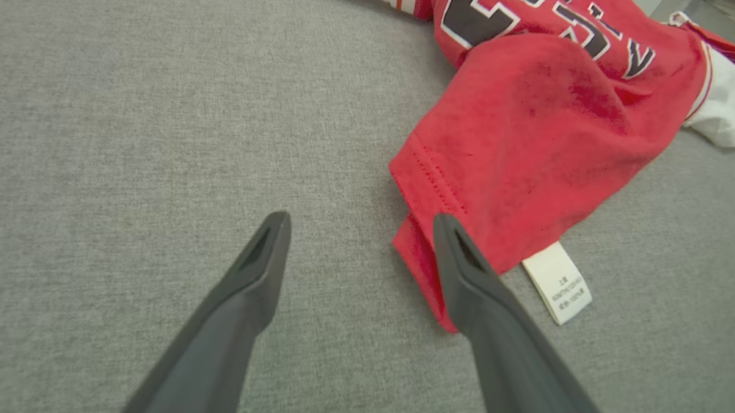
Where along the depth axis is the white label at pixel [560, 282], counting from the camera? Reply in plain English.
The depth is 16.6 cm.

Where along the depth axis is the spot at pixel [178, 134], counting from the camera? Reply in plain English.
The depth is 15.4 cm.

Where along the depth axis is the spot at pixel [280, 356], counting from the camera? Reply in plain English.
The depth is 12.0 cm.

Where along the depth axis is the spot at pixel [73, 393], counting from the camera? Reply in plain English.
The depth is 9.9 cm.

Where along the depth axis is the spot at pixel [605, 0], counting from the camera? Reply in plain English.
The depth is 27.0 cm.

